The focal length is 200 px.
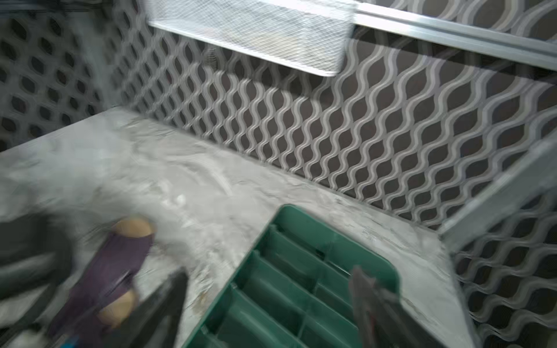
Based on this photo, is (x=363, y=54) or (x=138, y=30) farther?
(x=138, y=30)

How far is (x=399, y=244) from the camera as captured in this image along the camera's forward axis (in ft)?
1.556

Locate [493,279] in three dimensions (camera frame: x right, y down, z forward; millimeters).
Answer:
(469, 216, 407)

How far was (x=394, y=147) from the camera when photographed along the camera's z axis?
1.617 feet

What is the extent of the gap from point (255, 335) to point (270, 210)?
0.241m

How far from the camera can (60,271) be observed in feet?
0.645

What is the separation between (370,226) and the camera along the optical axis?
50.1 cm

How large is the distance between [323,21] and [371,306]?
360 mm

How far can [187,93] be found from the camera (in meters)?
0.632

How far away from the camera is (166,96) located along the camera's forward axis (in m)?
0.667

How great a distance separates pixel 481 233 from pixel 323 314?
469mm

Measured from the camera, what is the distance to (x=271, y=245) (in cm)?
38.1

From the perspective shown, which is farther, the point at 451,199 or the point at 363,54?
the point at 451,199

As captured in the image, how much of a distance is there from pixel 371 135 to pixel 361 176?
0.396 feet

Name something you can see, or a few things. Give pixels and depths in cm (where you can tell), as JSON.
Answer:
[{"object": "purple sock", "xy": [114, 264], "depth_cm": 34.5}, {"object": "green divided tray", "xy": [301, 240]}]

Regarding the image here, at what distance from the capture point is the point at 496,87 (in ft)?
1.216

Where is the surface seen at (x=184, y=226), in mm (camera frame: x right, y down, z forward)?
(-185, 118, 427)

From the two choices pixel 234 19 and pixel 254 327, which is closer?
pixel 254 327
